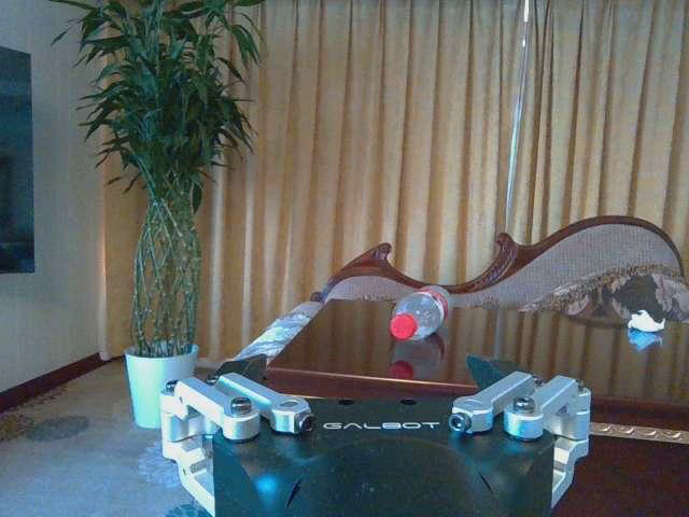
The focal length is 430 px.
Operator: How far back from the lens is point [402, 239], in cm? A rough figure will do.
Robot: 256 cm
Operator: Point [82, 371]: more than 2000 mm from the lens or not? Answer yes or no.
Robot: yes
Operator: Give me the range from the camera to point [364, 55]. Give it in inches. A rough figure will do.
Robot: 98 in
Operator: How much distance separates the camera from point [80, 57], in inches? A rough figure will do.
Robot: 94 in
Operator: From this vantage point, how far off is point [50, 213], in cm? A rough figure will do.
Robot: 227 cm
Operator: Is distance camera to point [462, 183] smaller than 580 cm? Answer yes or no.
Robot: yes
